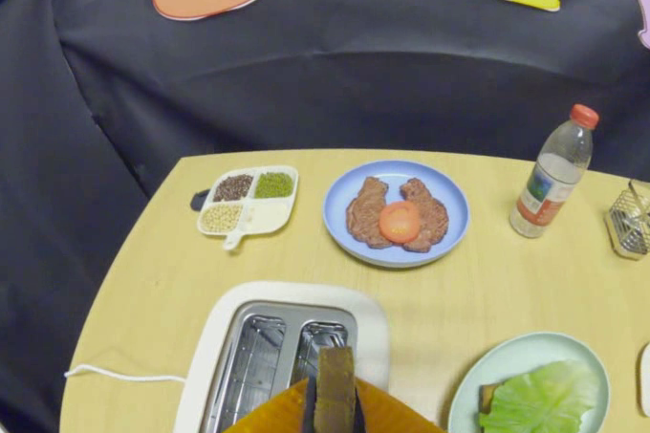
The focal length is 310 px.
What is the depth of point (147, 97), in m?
0.55
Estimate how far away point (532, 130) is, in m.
0.56
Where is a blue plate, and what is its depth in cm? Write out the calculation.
Position in the image: (394, 172)
Opposite edges: (323, 214), (468, 214)
Size in the image = 468 - 323 = 145 px
Physical size ≈ 21.0 cm
Depth = focal length × physical size / size in the image = 310 × 21.0 / 145 = 44.9 cm
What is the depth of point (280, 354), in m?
0.17
